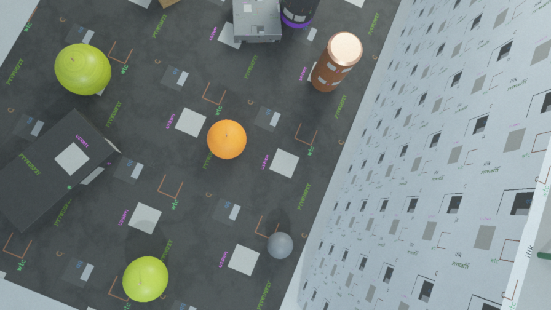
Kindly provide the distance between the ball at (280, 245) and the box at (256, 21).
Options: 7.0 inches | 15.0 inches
15.0 inches

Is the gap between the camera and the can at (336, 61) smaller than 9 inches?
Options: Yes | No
No

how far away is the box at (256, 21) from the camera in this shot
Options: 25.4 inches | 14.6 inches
25.4 inches

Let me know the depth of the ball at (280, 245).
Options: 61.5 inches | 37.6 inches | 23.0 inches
23.0 inches

